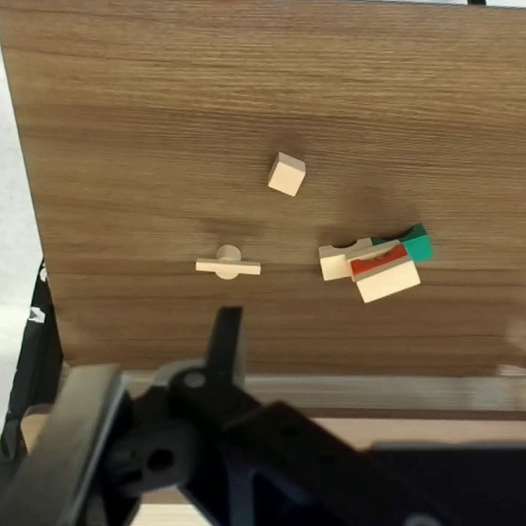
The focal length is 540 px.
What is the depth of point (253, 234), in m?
0.604
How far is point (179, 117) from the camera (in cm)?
54.0
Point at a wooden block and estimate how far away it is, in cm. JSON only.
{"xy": [288, 170], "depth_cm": 55.0}
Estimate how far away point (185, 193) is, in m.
0.579
